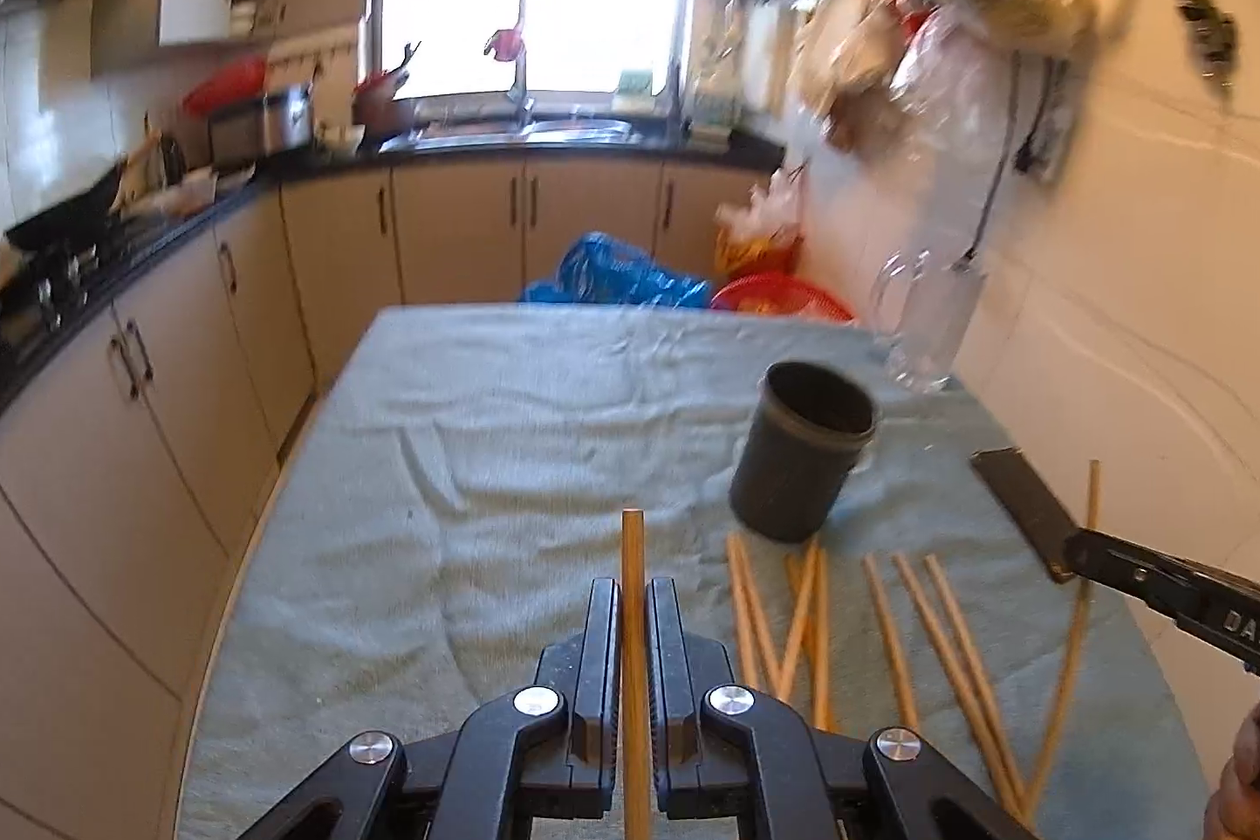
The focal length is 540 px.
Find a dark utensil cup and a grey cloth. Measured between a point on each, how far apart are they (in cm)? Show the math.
Dark utensil cup: at (804, 395), depth ≈ 35.7 cm
Grey cloth: at (441, 529), depth ≈ 34.0 cm
Offset in the image plane ≈ 26.2 cm
Depth offset = 35.7 − 34.0 = 1.7 cm
Distance = √(offset in the image plane² + depth offset²) = √(26.2² + 1.7²) = 26.3 cm
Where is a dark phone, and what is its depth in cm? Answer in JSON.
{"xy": [1003, 470], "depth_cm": 44.4}
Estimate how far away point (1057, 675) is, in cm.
27.6
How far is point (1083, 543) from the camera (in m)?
0.162
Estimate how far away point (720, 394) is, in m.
0.498
